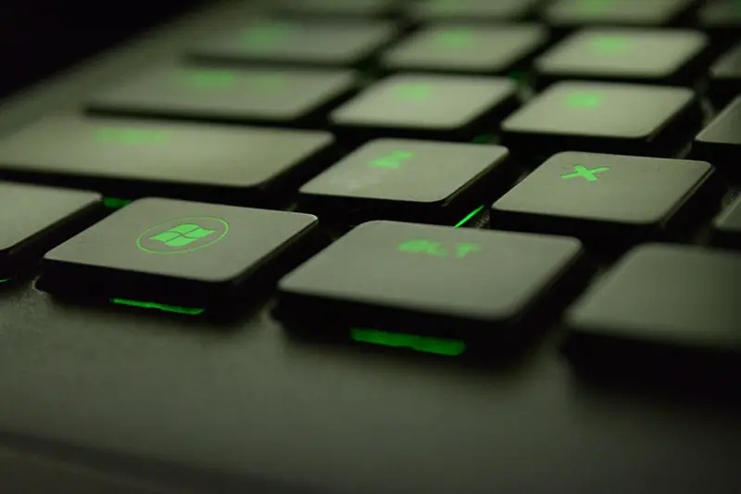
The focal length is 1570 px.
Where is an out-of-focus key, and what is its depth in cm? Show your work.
Location: (226, 94)
Opposite edges: (91, 99), (348, 90)
Span in the image = sqrt((348 - 91)**2 + (99 - 90)**2) = 257 px
Actual span ~ 2.3 cm
Depth = focal length * actual span / span in the image = 1570 * 2.3 / 257 = 14.1 cm
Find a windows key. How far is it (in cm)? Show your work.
Location: (178, 254)
Opposite edges: (42, 265), (311, 237)
Span in the image = sqrt((311 - 42)**2 + (265 - 237)**2) = 270 px
Actual span ~ 1.8 cm
Depth = focal length * actual span / span in the image = 1570 * 1.8 / 270 = 10.5 cm
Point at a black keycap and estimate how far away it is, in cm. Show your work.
Location: (427, 280)
Opposite edges: (280, 291), (577, 258)
Span in the image = sqrt((577 - 280)**2 + (291 - 258)**2) = 299 px
Actual span ~ 1.9 cm
Depth = focal length * actual span / span in the image = 1570 * 1.9 / 299 = 10.0 cm
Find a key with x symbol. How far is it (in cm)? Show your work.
Location: (608, 196)
Opposite edges: (493, 206), (713, 191)
Span in the image = sqrt((713 - 493)**2 + (206 - 191)**2) = 221 px
Actual span ~ 1.5 cm
Depth = focal length * actual span / span in the image = 1570 * 1.5 / 221 = 10.7 cm
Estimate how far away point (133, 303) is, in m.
0.10
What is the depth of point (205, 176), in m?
0.12
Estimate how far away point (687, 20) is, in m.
0.15
